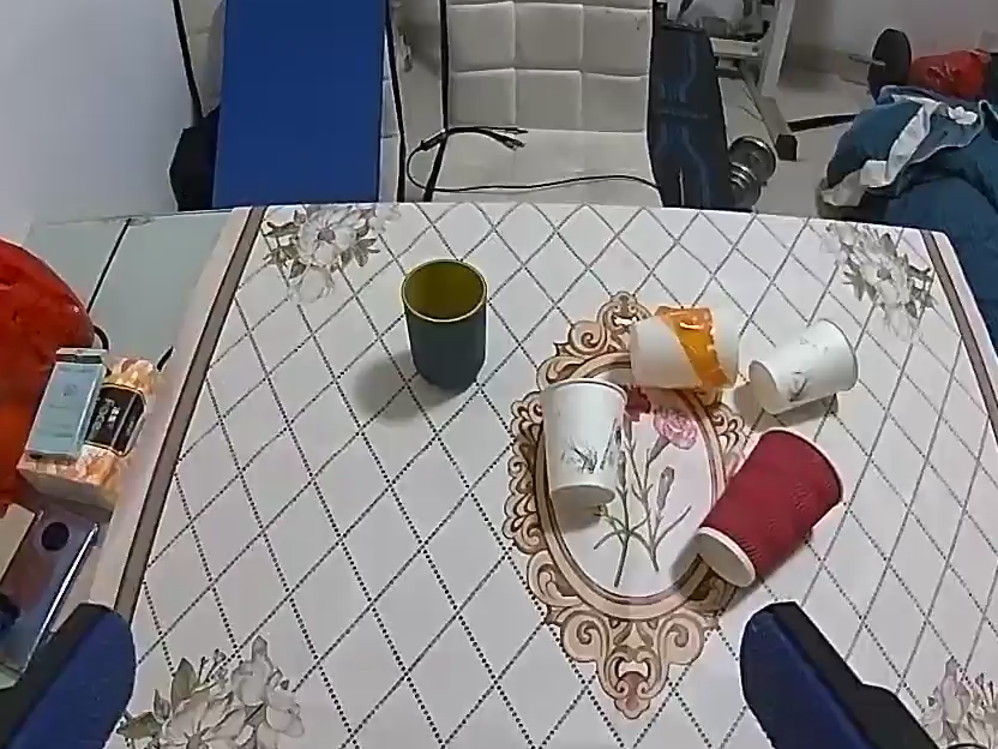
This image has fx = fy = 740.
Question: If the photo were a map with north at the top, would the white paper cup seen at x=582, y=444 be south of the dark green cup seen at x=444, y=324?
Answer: yes

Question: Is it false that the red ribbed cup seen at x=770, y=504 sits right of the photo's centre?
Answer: no

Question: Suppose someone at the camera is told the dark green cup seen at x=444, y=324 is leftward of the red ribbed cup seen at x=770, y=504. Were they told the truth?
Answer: yes

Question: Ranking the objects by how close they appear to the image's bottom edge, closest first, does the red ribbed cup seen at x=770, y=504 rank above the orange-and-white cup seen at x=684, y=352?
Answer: yes

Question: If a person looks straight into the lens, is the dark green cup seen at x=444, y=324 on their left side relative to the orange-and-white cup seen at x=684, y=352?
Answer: no

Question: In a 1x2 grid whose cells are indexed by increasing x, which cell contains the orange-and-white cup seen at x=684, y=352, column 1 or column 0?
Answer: column 1

